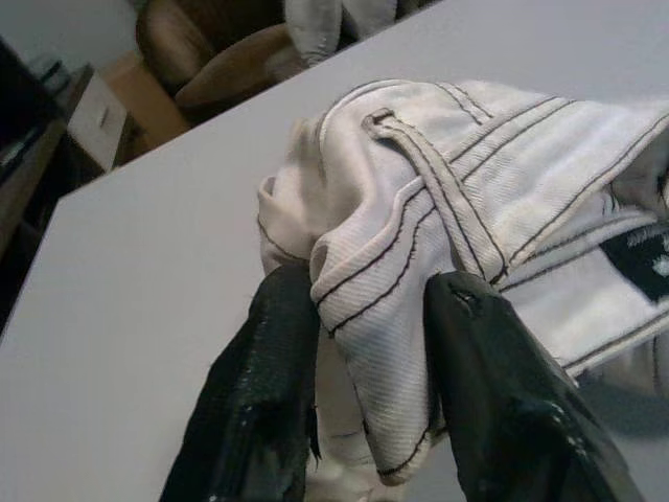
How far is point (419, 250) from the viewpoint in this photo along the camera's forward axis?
9.2 centimetres

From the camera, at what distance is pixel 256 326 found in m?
0.072

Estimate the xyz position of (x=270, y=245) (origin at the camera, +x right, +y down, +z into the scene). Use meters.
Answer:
(-0.019, -0.002, 0.119)

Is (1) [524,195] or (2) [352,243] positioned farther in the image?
(1) [524,195]

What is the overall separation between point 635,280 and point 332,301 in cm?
9.9

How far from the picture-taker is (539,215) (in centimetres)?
11.2

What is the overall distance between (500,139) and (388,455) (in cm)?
8.8

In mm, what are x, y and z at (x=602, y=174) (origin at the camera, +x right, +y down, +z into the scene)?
(76, -22, 120)

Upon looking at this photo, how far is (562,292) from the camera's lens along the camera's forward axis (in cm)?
12.1

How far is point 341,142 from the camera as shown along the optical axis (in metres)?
0.103

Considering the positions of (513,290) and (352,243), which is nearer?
(352,243)

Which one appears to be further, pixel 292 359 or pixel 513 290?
pixel 513 290

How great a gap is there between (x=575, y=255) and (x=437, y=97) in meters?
0.062

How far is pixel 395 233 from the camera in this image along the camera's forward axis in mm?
87

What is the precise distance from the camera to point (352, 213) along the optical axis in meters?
0.094

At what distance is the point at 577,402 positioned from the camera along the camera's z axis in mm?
62

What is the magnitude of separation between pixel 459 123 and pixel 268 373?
90 mm

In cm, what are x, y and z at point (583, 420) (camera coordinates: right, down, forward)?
(3.5, 2.4, 6.0)

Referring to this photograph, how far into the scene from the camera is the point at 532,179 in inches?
4.59

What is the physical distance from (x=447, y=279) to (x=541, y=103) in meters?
0.081
